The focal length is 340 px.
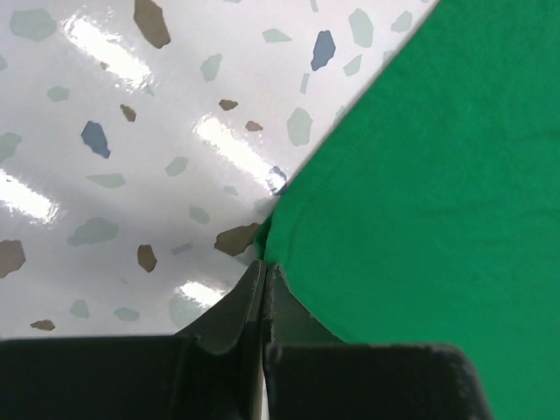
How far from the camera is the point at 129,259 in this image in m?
0.16

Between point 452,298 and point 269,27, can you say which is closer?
point 269,27

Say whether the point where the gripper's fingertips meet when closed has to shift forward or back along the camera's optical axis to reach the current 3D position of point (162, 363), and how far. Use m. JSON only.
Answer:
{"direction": "back", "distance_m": 0.116}

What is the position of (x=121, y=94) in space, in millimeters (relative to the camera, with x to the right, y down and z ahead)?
(-71, -51, 146)

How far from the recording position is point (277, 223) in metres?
0.19

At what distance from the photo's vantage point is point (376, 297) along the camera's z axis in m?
0.23

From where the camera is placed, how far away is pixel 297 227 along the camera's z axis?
19.1 centimetres

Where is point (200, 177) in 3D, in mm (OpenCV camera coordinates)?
(-41, -17, 166)

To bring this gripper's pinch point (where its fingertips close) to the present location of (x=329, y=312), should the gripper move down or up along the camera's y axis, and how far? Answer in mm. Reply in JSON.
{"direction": "down", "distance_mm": 38}

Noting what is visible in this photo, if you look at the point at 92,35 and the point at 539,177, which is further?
the point at 539,177

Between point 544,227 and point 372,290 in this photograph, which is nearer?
point 372,290

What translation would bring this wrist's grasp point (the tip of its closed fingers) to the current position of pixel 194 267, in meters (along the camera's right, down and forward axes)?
(-0.038, 0.003, 0.024)

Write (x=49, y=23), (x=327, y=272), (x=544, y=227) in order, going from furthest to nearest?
(x=544, y=227), (x=327, y=272), (x=49, y=23)

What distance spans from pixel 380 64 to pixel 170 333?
187mm

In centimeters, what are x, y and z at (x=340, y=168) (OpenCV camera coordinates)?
(3.2, -2.5, 19.5)

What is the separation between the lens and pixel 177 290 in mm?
171

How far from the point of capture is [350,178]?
199 mm

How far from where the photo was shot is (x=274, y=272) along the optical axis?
12.7cm

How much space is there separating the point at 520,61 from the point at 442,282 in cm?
16.5

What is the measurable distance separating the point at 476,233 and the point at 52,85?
0.893ft

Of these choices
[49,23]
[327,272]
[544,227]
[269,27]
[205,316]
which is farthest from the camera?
[544,227]

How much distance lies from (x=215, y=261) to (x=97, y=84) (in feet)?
0.32

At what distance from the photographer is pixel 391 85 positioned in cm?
19.9

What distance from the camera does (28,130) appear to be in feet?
0.44

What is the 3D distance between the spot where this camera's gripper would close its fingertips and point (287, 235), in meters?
0.04

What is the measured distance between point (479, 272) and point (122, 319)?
0.25 m

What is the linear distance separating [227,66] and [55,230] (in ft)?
0.35
